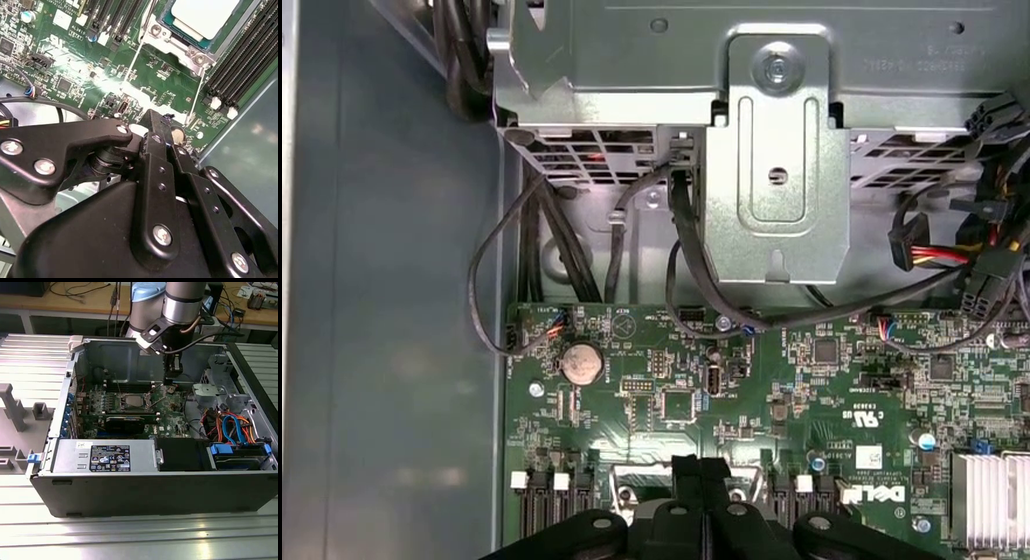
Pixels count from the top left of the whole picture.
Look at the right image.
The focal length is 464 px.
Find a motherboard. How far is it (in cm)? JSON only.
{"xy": [750, 395], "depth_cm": 23.3}
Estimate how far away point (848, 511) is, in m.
0.214
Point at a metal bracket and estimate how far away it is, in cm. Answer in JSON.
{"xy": [778, 175], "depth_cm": 15.4}
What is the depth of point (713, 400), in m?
0.233
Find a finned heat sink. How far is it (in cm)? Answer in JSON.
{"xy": [989, 503], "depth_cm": 22.0}
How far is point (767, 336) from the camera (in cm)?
23.4
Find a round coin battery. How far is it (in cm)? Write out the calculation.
Location: (581, 362)
Endpoints: (566, 346), (597, 377)
Span in the image = sqrt((597 - 566)^2 + (377 - 346)^2) = 44 px
Real span ≈ 2.2 cm
Distance = focal length * real span / span in the image = 464 * 2.2 / 44 = 23.2 cm
